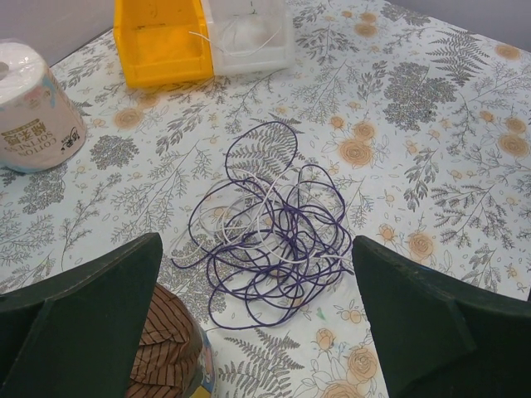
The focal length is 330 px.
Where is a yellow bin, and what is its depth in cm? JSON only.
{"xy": [159, 53], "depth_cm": 52.1}
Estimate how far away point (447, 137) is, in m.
0.444
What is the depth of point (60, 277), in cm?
9.2
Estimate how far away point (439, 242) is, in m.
0.365
